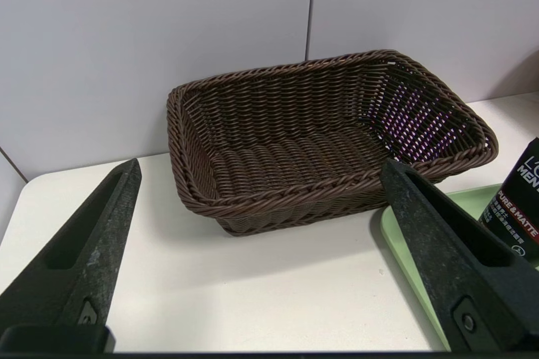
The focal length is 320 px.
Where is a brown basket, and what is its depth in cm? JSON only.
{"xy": [286, 132], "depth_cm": 43.9}
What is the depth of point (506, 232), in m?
0.261
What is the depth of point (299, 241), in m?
0.347
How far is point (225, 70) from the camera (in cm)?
38.8
